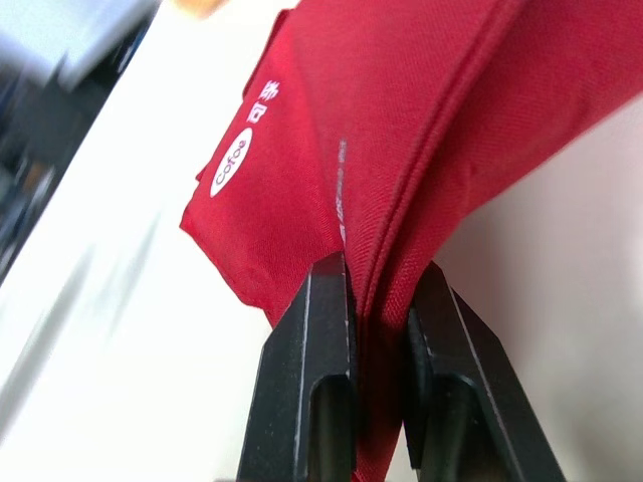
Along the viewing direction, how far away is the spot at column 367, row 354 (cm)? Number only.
6.7

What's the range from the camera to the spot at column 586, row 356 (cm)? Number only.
9.6

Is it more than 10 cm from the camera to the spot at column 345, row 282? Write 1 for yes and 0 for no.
0

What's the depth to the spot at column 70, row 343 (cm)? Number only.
31.9

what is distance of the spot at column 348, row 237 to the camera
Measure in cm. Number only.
7.8

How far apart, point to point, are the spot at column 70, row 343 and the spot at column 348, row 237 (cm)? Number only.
33.3

